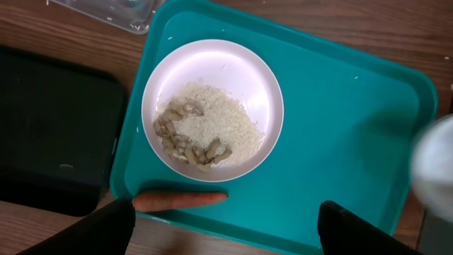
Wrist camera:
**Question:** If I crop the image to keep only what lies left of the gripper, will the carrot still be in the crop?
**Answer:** yes

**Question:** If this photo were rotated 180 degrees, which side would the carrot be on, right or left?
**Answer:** right

